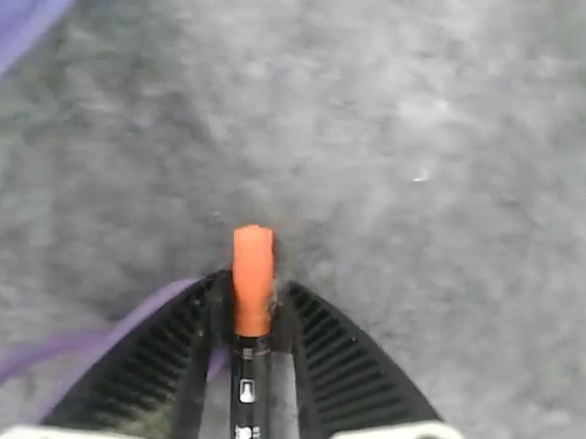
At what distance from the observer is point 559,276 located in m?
0.12

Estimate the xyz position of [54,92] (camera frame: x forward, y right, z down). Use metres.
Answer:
(0.114, -0.058, -0.031)

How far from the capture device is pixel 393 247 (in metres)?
0.12

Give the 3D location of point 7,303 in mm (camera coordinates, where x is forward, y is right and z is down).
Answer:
(122, -74, 22)

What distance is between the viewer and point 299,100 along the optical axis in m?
0.11

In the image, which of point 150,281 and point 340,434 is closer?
point 340,434

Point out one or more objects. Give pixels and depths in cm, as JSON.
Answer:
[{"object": "pen", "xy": [252, 259], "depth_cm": 11.8}]

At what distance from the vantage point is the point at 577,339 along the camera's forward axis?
0.402ft

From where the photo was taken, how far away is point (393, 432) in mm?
78

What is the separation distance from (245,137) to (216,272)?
35 millimetres

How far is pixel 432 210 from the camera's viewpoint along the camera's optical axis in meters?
0.12

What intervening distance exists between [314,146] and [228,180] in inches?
0.90

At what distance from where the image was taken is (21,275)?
0.12 m

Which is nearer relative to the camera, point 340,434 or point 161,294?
point 340,434

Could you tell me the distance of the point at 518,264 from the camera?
12.0 centimetres

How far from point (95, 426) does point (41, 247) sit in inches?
2.28

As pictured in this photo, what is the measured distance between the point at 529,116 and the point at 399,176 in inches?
1.31

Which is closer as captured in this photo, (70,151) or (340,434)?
(340,434)
